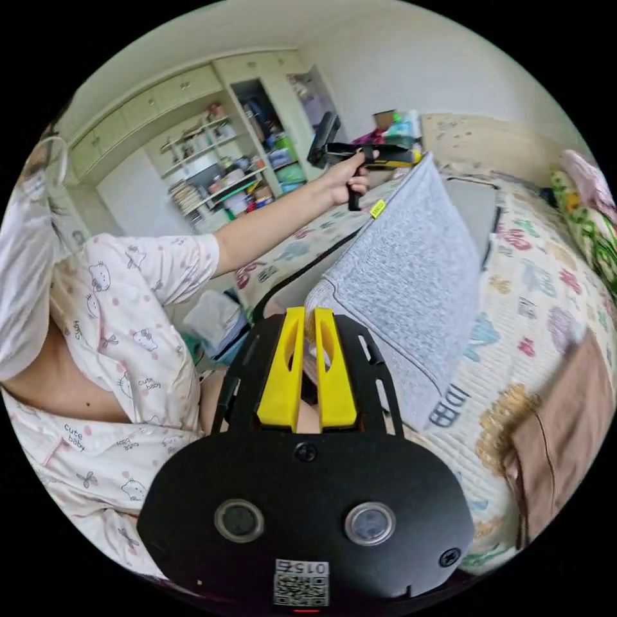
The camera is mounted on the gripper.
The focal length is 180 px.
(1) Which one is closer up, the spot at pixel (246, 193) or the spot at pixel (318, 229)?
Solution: The spot at pixel (318, 229), it seems.
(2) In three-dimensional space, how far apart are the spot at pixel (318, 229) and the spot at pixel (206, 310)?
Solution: Somewhere around 99 centimeters.
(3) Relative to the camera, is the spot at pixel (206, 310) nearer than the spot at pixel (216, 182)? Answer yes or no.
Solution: Yes.
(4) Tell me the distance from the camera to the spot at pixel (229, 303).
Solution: Somewhere near 118 centimeters.
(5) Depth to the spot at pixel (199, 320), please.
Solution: Looks like 121 centimeters.
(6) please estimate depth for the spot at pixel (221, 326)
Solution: Maybe 110 centimeters.
